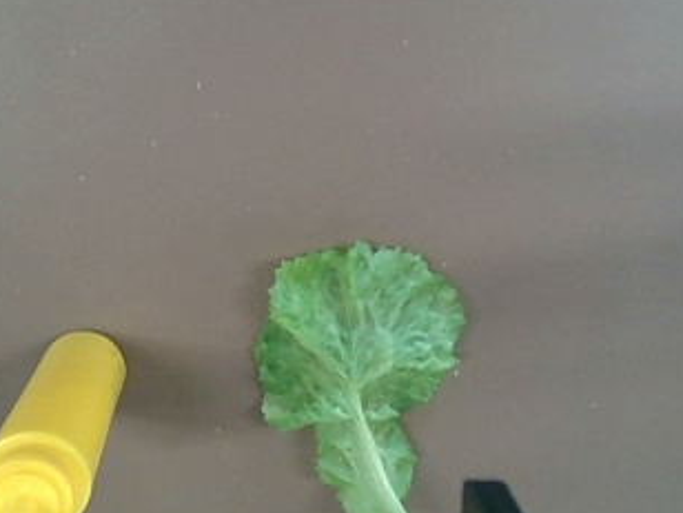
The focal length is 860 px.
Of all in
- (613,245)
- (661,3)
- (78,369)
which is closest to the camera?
(78,369)

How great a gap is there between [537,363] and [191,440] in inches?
8.11

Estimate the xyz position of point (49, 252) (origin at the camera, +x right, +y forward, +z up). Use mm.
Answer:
(-163, 470, 3)

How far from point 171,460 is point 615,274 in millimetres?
278

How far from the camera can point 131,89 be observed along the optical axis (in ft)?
1.478

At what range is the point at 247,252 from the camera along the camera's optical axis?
0.481m

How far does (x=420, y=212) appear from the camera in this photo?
0.483m

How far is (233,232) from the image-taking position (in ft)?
1.564

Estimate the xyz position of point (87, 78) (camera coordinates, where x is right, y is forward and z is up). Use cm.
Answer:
(-13.7, 44.7, 9.6)

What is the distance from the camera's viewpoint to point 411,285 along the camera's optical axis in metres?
0.487

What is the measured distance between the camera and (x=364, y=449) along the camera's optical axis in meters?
0.490

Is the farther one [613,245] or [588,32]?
[613,245]

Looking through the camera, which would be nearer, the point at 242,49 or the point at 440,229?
the point at 242,49

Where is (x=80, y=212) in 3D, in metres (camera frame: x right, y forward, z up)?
(-0.145, 0.466, 0.025)

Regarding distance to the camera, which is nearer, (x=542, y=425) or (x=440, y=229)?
(x=440, y=229)

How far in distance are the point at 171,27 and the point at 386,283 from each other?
7.16 inches

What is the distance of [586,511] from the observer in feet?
1.772

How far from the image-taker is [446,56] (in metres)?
0.461

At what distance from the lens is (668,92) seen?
1.563 ft

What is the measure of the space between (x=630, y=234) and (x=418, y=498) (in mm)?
198

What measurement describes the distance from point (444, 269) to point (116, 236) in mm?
185

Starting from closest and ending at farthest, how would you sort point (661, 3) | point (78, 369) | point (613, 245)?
point (78, 369) < point (661, 3) < point (613, 245)

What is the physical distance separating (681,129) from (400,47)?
163 mm
